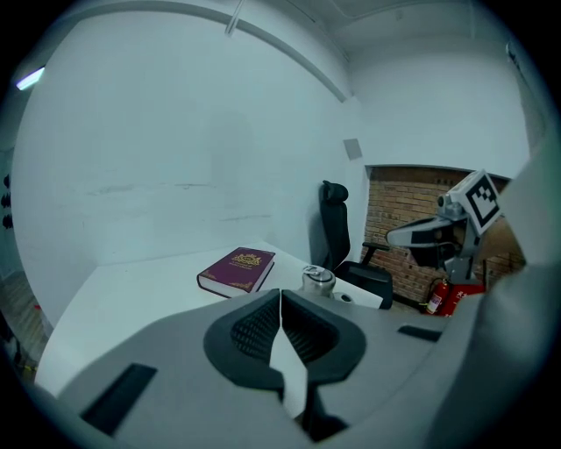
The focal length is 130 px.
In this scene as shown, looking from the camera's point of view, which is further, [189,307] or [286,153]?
[286,153]

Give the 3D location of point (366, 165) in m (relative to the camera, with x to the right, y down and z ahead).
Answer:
(0.935, -0.632, 1.209)

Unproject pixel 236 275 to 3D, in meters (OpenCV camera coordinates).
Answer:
(-0.114, 0.136, 0.326)

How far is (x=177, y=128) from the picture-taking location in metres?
0.38

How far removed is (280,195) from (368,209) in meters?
1.21

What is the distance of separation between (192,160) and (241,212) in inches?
12.55

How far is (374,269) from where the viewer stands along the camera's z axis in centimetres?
102.5

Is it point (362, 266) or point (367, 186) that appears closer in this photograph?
point (362, 266)

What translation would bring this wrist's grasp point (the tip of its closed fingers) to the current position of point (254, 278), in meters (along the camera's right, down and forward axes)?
(-0.073, 0.087, 0.215)

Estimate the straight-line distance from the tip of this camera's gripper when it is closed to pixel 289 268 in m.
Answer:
0.38

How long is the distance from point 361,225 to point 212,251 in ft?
4.98

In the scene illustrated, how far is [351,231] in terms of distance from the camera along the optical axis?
1.33 metres

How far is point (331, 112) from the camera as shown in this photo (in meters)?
0.98

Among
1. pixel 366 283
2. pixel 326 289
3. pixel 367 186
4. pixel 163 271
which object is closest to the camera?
pixel 326 289

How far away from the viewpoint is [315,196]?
3.243ft

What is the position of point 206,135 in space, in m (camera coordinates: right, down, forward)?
(-0.312, -0.378, 0.461)

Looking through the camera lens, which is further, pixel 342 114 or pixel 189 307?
pixel 342 114

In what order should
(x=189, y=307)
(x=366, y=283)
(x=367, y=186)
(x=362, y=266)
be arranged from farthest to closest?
(x=367, y=186) → (x=362, y=266) → (x=366, y=283) → (x=189, y=307)

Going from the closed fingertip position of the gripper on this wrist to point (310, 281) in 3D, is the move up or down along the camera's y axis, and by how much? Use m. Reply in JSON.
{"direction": "down", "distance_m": 0.032}

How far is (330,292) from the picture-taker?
0.19 meters

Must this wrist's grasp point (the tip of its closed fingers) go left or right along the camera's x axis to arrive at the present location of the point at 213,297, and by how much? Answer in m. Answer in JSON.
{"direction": "left", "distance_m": 0.180}

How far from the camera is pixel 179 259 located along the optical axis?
454 mm

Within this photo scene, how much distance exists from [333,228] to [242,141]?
32.30 inches

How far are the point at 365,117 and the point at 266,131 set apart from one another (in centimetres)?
129.7

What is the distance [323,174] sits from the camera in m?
1.02

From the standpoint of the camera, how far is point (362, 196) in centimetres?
130.2

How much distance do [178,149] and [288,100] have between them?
0.74m
